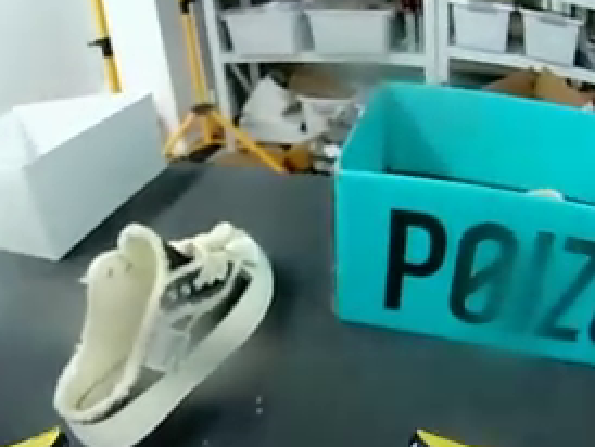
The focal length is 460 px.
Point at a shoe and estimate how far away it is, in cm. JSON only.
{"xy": [174, 309], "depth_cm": 35.5}
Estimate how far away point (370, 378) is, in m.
0.37
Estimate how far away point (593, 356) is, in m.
0.32
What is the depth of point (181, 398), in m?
0.37
